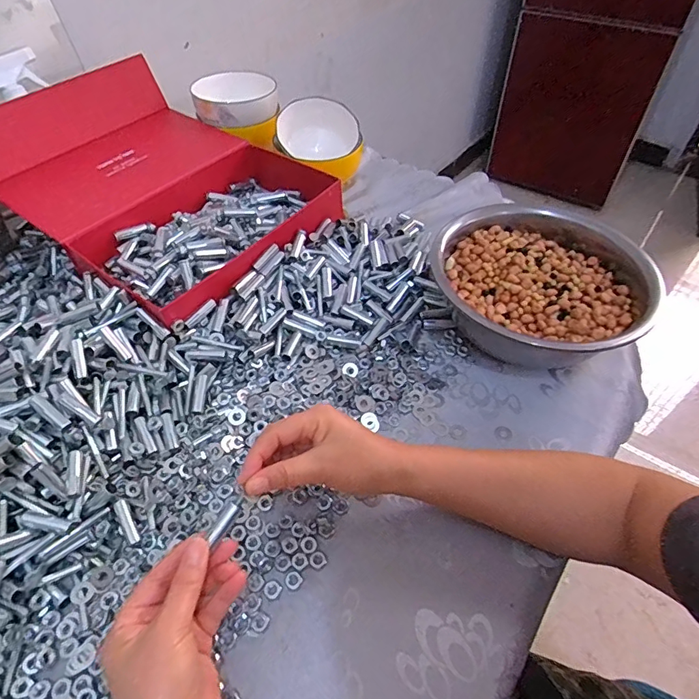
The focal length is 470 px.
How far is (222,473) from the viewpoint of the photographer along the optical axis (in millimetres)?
424

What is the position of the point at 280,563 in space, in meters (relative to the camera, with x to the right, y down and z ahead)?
(-0.056, 0.174, 0.380)

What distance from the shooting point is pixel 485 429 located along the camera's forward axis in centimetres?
46.3

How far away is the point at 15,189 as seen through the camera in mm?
586

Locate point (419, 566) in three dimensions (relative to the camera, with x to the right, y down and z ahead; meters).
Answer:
(0.058, 0.178, 0.382)

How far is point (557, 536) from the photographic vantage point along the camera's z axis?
365 millimetres

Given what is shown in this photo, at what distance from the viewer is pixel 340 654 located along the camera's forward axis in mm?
342

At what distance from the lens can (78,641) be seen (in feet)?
1.134

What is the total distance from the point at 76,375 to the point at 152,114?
0.488 m

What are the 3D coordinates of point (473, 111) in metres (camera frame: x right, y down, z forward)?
(0.539, -1.035, 2.020)

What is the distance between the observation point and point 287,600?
0.364 metres

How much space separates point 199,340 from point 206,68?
67.7 cm

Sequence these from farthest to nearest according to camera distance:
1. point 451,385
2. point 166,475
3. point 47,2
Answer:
point 47,2, point 451,385, point 166,475

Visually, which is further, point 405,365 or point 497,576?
point 405,365

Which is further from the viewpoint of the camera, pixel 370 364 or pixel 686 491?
pixel 370 364

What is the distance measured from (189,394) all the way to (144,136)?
1.417 feet

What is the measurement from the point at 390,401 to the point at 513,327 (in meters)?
0.151

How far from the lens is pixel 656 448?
144.7cm

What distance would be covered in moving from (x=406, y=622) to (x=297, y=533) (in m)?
0.110

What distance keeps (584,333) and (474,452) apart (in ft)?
0.619

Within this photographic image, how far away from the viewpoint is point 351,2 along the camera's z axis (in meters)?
1.136

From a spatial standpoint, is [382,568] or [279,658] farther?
[382,568]

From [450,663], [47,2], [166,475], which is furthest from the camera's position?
[47,2]
